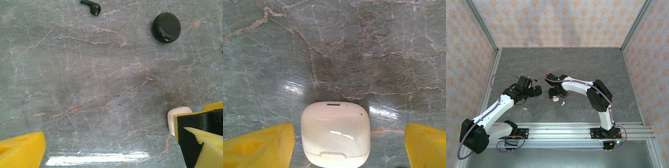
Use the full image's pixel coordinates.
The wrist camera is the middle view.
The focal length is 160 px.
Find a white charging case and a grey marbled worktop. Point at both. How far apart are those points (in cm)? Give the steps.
White charging case: at (335, 134), depth ≈ 9.5 cm
Grey marbled worktop: at (380, 34), depth ≈ 9.5 cm
Offset across the image ≈ 6.5 cm
Depth offset = 9.5 - 9.5 = 0.0 cm
Total distance = sqrt(offset across the image^2 + depth offset^2) = sqrt(6.5^2 + 0.0^2) = 6.5 cm
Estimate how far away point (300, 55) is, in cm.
10.4
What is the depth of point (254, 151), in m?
0.061
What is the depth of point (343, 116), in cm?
9.5
